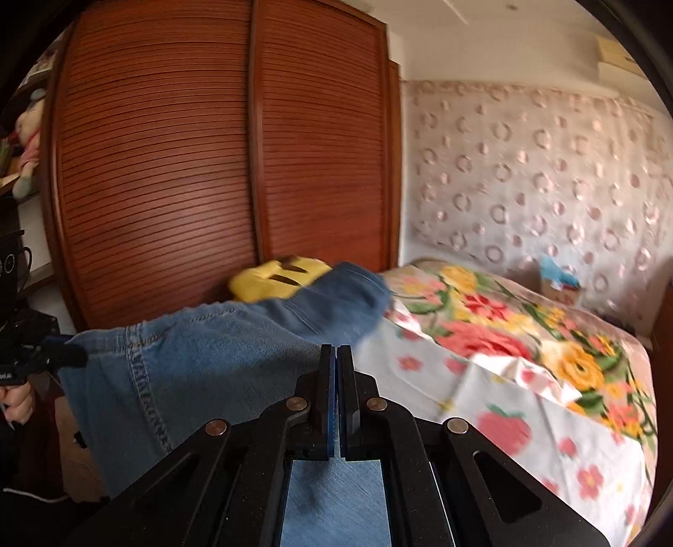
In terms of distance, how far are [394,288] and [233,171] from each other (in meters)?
0.823

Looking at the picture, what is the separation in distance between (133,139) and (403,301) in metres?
1.114

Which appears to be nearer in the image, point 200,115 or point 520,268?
point 200,115

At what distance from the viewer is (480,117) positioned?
1.467m

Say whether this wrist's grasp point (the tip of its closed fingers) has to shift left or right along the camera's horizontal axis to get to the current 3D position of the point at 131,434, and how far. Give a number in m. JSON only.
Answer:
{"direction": "left", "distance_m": 0.141}

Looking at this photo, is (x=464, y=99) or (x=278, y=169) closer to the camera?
(x=278, y=169)

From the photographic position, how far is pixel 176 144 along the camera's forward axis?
0.560 metres

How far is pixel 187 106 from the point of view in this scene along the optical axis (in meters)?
0.528

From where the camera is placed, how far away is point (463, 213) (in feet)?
6.237

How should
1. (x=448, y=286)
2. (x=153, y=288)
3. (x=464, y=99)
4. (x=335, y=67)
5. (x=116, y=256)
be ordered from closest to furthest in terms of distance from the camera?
(x=116, y=256) → (x=153, y=288) → (x=335, y=67) → (x=448, y=286) → (x=464, y=99)

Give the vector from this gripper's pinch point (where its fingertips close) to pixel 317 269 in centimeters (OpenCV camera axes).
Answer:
(-5.6, -10.6, 77.4)

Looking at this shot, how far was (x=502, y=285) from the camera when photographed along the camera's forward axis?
118.9cm

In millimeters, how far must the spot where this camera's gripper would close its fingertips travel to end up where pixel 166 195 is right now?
728

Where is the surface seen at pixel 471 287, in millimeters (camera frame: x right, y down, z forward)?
(689, -16, 1191)

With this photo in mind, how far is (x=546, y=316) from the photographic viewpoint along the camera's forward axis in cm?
92.8

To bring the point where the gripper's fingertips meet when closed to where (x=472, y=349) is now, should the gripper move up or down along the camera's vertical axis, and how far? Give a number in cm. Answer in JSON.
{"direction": "down", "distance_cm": 16.6}

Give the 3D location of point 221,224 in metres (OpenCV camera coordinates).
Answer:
(-0.347, -0.203, 0.752)

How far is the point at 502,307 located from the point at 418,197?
1452 millimetres

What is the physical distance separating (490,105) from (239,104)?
185.5cm

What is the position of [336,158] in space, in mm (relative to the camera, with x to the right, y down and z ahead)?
(11, -516, 945)

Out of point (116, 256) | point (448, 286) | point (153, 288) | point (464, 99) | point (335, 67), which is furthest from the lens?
point (464, 99)

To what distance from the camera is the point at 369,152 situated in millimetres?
1062

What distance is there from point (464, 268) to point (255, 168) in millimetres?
1208

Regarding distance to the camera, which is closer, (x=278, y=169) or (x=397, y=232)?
(x=278, y=169)

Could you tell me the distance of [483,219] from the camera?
1792 mm

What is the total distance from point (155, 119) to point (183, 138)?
10.9cm

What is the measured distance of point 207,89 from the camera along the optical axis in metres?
0.544
